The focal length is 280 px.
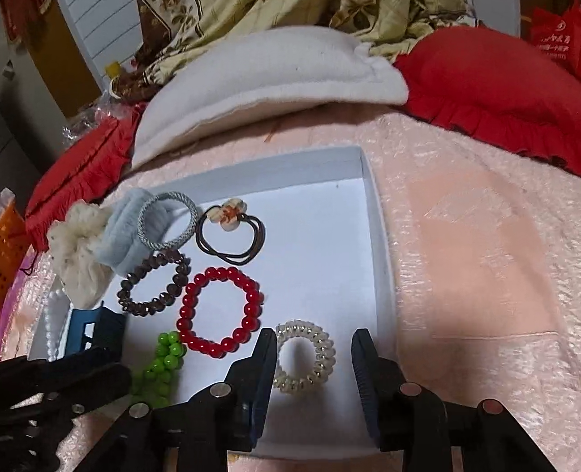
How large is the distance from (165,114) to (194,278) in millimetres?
263

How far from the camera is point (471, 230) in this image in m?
0.16

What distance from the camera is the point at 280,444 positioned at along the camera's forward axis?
0.11m

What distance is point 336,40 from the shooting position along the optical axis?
30.8 cm

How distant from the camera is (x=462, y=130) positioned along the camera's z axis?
23.6cm

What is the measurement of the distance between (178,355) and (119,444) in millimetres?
119

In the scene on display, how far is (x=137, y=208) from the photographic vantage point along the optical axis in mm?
227

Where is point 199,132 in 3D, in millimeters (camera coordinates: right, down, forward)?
(-119, -136, 330)

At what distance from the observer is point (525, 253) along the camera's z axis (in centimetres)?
13.7

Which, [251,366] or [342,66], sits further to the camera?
[342,66]

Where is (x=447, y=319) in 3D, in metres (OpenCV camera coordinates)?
(0.088, 0.045, 0.132)

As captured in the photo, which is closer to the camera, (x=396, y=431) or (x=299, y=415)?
(x=396, y=431)

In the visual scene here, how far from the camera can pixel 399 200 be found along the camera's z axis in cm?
19.7

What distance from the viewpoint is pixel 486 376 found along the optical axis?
0.340 feet

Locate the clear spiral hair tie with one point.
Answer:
[305,362]

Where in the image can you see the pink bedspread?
[509, 263]

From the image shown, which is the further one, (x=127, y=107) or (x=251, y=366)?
(x=127, y=107)

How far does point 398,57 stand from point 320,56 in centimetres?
23.4

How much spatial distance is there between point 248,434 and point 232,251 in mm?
158
